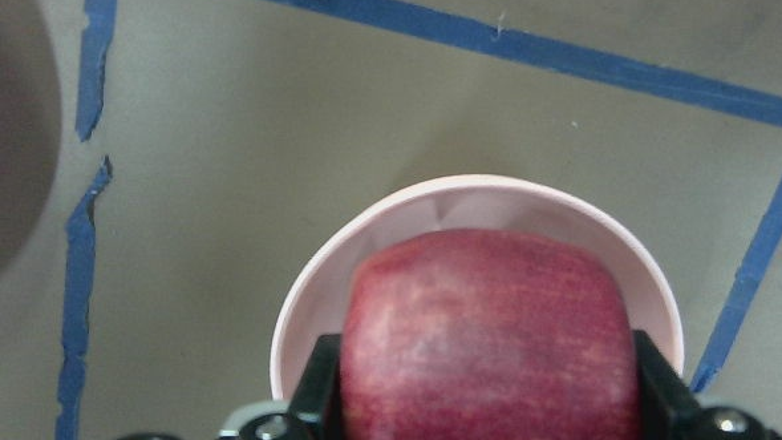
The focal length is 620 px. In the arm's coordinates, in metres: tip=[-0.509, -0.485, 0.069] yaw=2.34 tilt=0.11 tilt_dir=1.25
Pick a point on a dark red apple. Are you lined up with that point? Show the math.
Dark red apple: at (486, 358)
Spot straight below the gripper: (480, 365)
Error right in the picture ≈ -0.002 m
Error up in the picture ≈ 0.019 m
Picture right, in the arm's axes = (cos(yaw), sin(yaw)) = (cos(2.34), sin(2.34)) = (-0.696, 0.718)
Picture up, in the arm's axes = (-sin(yaw), cos(yaw)) = (-0.718, -0.696)
Move = error right · picture right + error up · picture up = -0.002 · (-0.696, 0.718) + 0.019 · (-0.718, -0.696) = (-0.012, -0.015) m
Goal = tip + move = (-0.509, -0.485) + (-0.012, -0.015) = (-0.521, -0.500) m
Length of the move = √((-0.012)² + (-0.015)²) = 0.019 m
Lined up (within 0.02 m)? 0.019 < 0.02, so yes
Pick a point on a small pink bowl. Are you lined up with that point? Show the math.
Small pink bowl: at (531, 205)
Spot straight below the gripper: (480, 365)
Error right in the picture ≈ 0.023 m
Error up in the picture ≈ 0.024 m
Picture right, in the arm's axes = (cos(yaw), sin(yaw)) = (cos(2.34), sin(2.34)) = (-0.696, 0.718)
Picture up, in the arm's axes = (-sin(yaw), cos(yaw)) = (-0.718, -0.696)
Move = error right · picture right + error up · picture up = 0.023 · (-0.696, 0.718) + 0.024 · (-0.718, -0.696) = (-0.033, 0.000) m
Goal = tip + move = (-0.509, -0.485) + (-0.033, 0.000) = (-0.542, -0.485) m
Length of the move = √((-0.033)² + 0.000²) = 0.033 m
Lined up (within 0.02 m)? 0.033 ≥ 0.02, so no
